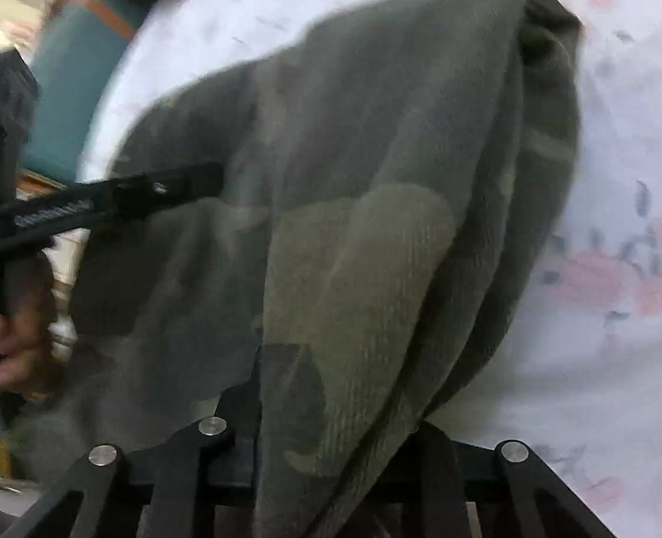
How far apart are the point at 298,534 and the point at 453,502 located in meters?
0.033

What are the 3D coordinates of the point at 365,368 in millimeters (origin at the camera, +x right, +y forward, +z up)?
(7, 68, -19)

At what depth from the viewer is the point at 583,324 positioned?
95 millimetres

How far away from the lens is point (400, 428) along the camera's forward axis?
7.0 centimetres

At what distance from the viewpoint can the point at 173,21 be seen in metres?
0.489

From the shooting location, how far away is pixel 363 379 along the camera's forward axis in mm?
67

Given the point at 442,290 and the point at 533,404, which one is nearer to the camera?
the point at 442,290

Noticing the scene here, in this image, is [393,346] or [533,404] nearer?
[393,346]

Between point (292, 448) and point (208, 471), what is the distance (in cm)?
2.0

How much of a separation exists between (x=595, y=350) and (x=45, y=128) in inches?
28.27

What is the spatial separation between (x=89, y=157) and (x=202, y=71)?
12.02 inches

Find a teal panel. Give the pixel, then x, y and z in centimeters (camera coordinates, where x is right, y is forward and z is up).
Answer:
[79, 66], at (-49.3, 51.5, 40.5)

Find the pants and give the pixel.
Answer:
(381, 137)

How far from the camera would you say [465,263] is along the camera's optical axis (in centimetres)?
7.4

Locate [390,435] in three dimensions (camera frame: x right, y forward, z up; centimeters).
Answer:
(1.3, 7.0, -3.4)

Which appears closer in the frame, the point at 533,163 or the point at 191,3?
the point at 533,163

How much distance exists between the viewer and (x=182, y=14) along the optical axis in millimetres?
474

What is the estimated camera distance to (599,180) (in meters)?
0.098

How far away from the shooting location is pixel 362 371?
6.8cm
